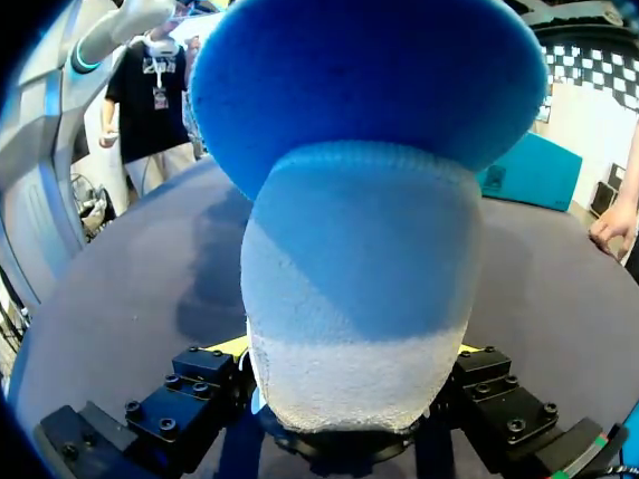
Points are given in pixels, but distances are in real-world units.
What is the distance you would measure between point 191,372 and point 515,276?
10.21 inches

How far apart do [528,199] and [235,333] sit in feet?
1.678

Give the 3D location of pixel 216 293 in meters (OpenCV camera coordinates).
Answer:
(-0.084, 0.042, 0.173)

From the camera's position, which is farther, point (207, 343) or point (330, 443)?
point (207, 343)

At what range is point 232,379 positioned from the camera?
0.231 ft

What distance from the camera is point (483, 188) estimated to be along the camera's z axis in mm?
327

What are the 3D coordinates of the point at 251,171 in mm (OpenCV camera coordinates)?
(-19, -19, 62)

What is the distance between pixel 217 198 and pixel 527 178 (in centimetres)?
54.0

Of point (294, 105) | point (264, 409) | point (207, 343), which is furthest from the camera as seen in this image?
point (207, 343)

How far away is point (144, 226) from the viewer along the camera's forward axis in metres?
0.282

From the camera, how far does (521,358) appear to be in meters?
0.101

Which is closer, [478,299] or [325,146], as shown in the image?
[325,146]

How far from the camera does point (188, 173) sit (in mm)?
486

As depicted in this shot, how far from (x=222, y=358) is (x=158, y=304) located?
13.7 centimetres

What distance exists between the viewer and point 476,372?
0.057 m

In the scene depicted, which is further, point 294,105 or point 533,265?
point 533,265

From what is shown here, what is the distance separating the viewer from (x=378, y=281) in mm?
48

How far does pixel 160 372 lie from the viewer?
111 millimetres

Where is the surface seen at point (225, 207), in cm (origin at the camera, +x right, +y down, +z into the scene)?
(-13.1, -4.6, 30.7)

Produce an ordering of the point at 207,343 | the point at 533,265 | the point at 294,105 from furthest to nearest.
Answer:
the point at 533,265 > the point at 207,343 > the point at 294,105

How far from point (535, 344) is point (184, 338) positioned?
0.258 m

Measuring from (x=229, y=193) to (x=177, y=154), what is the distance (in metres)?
1.131

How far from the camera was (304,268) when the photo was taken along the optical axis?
0.052 meters
